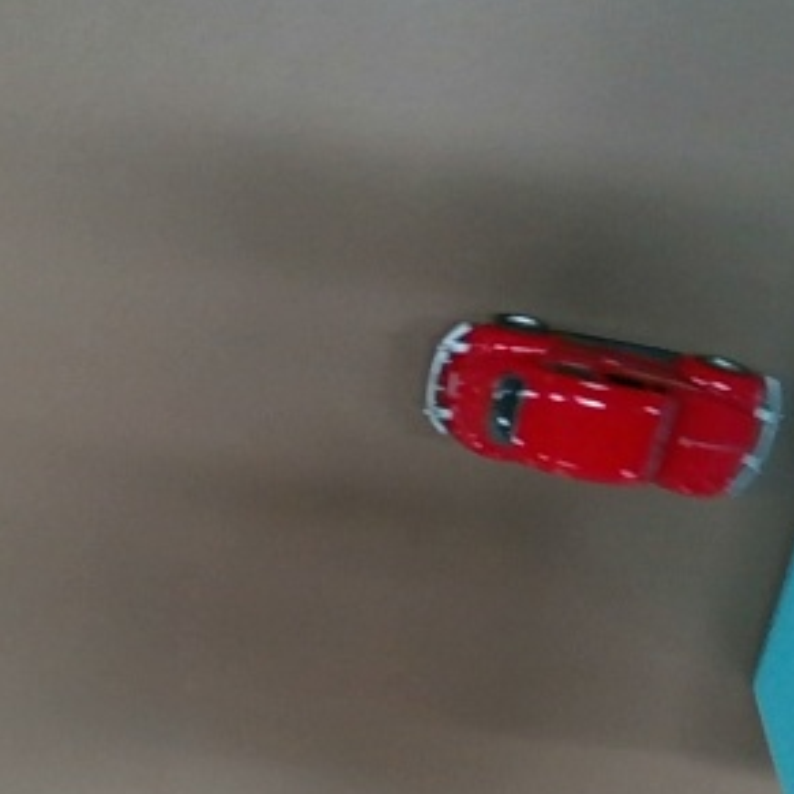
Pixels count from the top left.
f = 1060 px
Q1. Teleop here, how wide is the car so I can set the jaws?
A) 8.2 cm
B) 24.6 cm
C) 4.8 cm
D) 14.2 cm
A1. C

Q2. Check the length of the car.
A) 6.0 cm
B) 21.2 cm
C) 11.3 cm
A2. C

